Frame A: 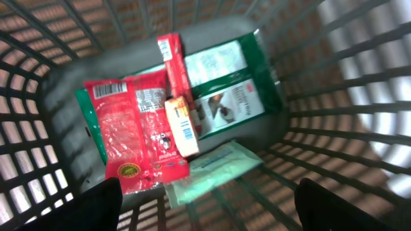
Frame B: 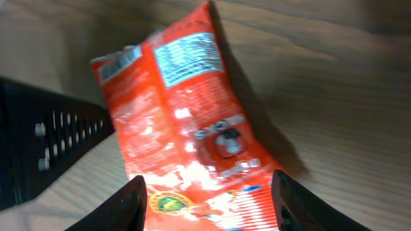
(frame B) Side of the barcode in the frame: left.
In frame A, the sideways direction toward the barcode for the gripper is left.
